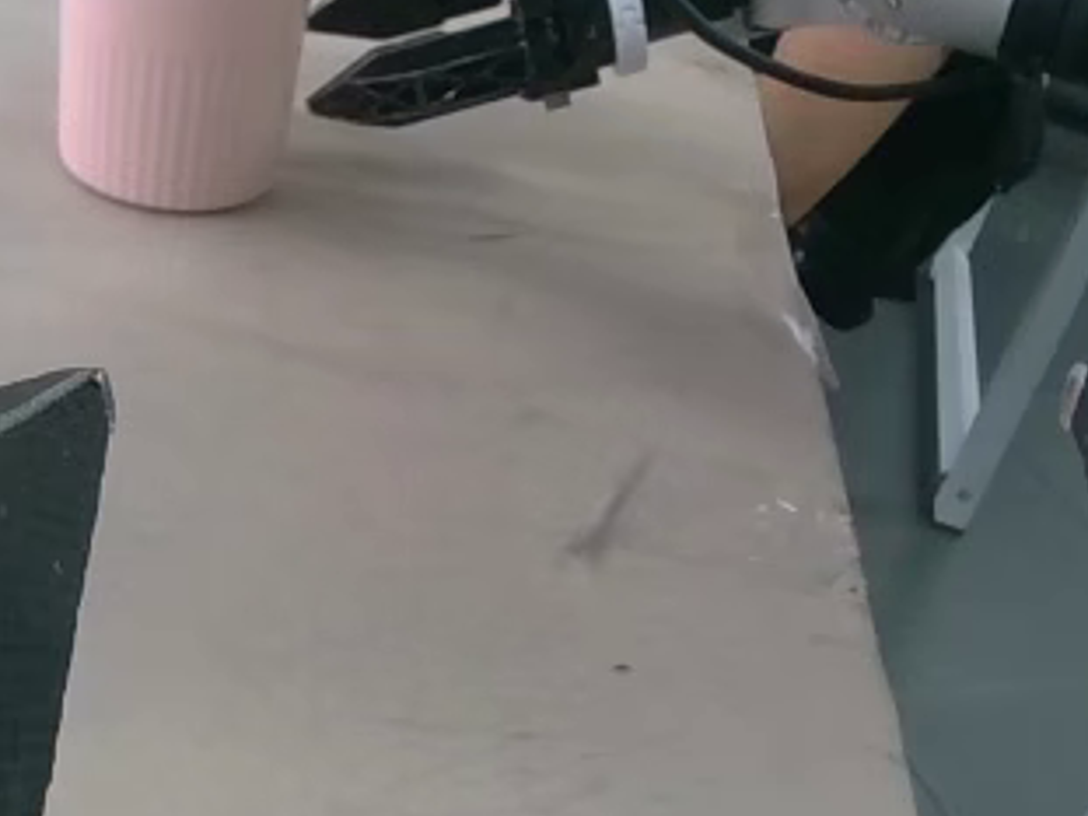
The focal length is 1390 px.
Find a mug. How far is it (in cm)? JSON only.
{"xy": [183, 33], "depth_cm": 40.9}
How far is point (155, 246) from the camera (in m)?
0.418
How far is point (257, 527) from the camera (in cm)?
32.3
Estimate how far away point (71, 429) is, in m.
0.094
